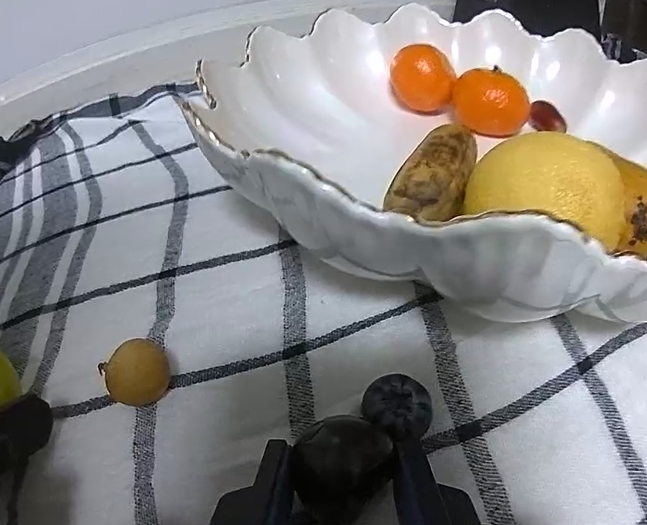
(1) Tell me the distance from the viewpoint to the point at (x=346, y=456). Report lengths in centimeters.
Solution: 10.3 cm
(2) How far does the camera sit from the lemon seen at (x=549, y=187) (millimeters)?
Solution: 135 mm
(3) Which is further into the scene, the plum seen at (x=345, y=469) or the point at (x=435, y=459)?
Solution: The point at (x=435, y=459)
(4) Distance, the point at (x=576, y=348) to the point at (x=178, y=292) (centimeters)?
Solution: 15.9 cm
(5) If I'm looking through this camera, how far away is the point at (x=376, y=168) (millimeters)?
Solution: 238 mm
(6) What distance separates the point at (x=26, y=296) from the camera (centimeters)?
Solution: 19.5 cm
